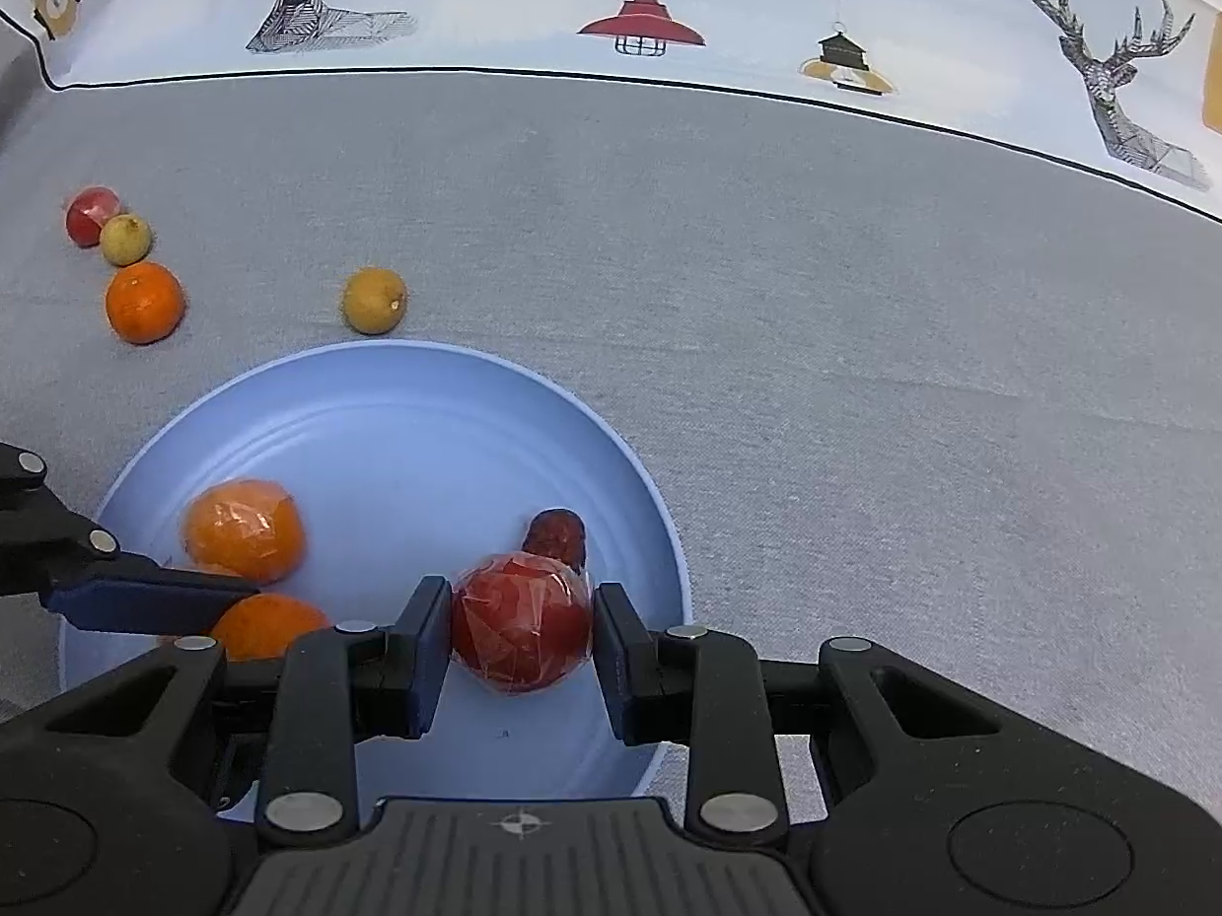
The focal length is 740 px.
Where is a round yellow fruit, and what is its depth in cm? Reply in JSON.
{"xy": [373, 296], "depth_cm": 29.1}
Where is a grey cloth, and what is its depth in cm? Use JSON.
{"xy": [975, 407], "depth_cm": 26.5}
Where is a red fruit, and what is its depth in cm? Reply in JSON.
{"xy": [94, 207], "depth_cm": 32.8}
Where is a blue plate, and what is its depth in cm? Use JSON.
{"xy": [417, 460], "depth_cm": 25.7}
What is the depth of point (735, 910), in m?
0.044
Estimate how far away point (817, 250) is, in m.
0.316
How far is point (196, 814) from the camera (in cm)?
5.4
